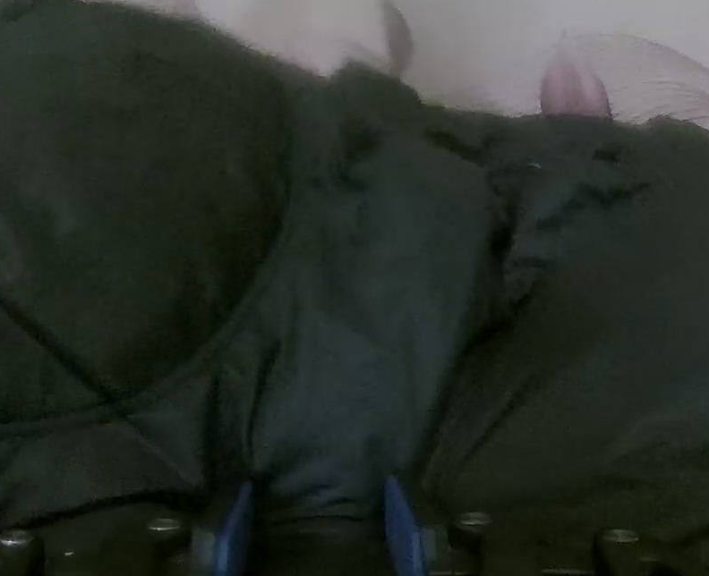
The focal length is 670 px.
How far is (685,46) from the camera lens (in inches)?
16.09

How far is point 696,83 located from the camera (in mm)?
419

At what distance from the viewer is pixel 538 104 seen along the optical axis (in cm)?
48.5

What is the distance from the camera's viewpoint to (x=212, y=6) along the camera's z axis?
1.934 feet

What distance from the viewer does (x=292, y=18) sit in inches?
21.98

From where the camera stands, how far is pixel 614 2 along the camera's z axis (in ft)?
1.362

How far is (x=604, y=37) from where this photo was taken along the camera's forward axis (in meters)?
0.434
